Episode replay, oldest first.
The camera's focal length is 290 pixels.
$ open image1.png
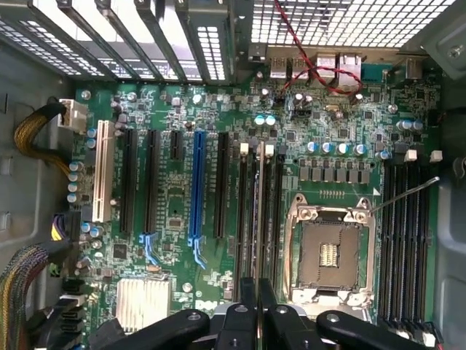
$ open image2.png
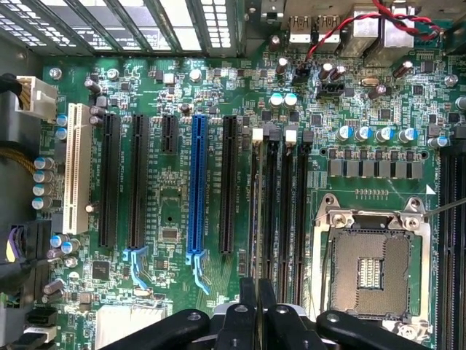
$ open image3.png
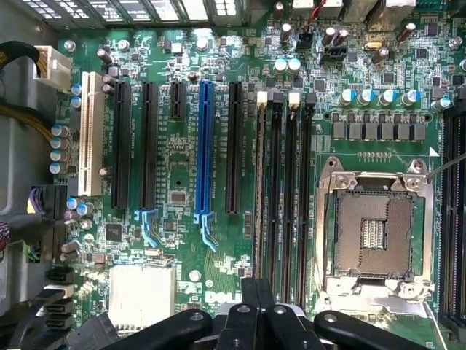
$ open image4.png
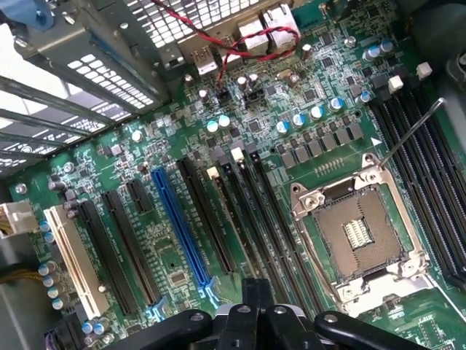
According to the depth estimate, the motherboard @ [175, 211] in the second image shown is 19.8 cm from the camera.
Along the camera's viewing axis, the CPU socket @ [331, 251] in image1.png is 24.7 cm out.
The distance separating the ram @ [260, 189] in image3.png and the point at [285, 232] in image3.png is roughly 3.4 cm.
